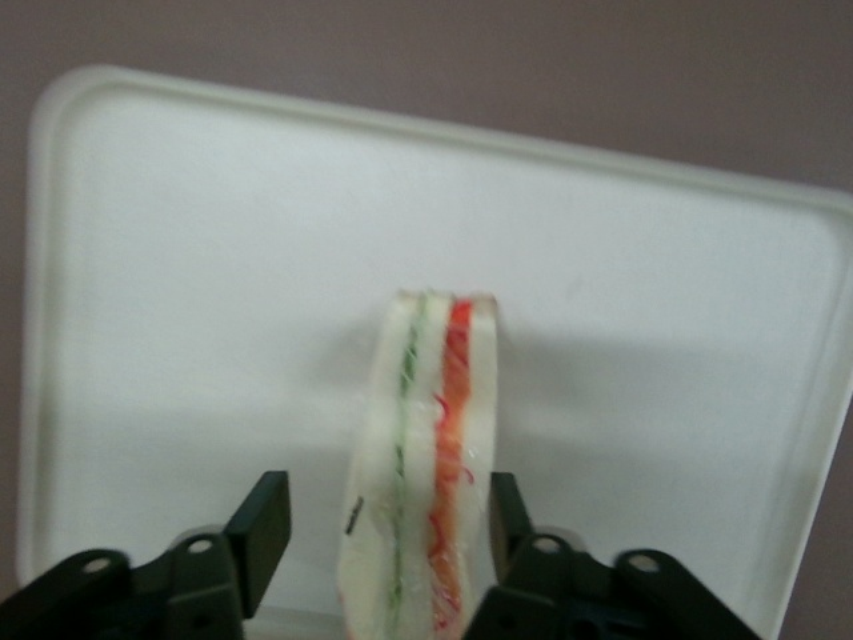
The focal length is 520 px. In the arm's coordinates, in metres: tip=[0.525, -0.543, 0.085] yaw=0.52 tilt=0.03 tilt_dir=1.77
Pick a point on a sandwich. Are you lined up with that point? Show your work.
Sandwich: at (427, 440)
Going straight down, the gripper lands at: (396, 456)
Gap right in the picture ≈ 0.012 m
Gap up in the picture ≈ 0.005 m
Picture right, in the arm's axes = (cos(yaw), sin(yaw)) = (cos(0.52), sin(0.52)) = (0.868, 0.497)
Picture up, in the arm's axes = (-sin(yaw), cos(yaw)) = (-0.497, 0.868)
Move = gap right × picture right + gap up × picture up = 0.012 × (0.868, 0.497) + 0.005 × (-0.497, 0.868) = (0.008, 0.010) m
New position = tip + move = (0.525, -0.543) + (0.008, 0.010) = (0.533, -0.533) m
Length of the move = √(0.008² + 0.010²) = 0.013 m
Lined up (within 0.02 m)? 0.013 < 0.02, so yes
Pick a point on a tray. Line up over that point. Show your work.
Tray: at (201, 266)
Going straight down, the gripper lands at: (396, 456)
Gap right in the picture ≈ -0.091 m
Gap up in the picture ≈ 0.070 m
Picture right, in the arm's axes = (cos(yaw), sin(yaw)) = (cos(0.52), sin(0.52)) = (0.868, 0.497)
Picture up, in the arm's axes = (-sin(yaw), cos(yaw)) = (-0.497, 0.868)
Move = gap right × picture right + gap up × picture up = -0.091 × (0.868, 0.497) + 0.070 × (-0.497, 0.868) = (-0.114, 0.016) m
New position = tip + move = (0.525, -0.543) + (-0.114, 0.016) = (0.411, -0.527) m
Length of the move = √((-0.114)² + 0.016²) = 0.115 m
Already lined up (within 0.02 m)? 0.115 ≥ 0.02, so no
